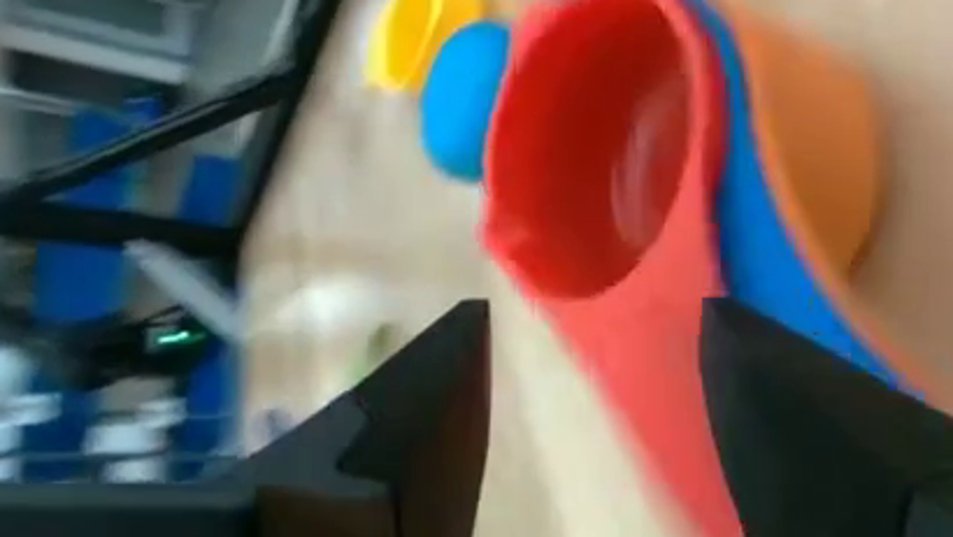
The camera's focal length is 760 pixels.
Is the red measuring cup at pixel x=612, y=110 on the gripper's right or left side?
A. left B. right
B.
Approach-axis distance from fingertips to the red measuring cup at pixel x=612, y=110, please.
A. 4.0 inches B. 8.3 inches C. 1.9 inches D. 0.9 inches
A.
